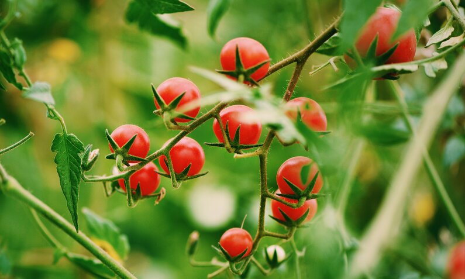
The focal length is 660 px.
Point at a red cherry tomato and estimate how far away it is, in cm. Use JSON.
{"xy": [384, 37], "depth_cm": 27.4}
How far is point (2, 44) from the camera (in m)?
0.277
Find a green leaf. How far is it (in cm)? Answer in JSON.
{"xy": [69, 169], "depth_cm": 29.6}
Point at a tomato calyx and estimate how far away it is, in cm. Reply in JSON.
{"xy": [232, 143], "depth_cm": 29.0}
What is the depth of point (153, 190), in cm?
32.3
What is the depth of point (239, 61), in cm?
27.7
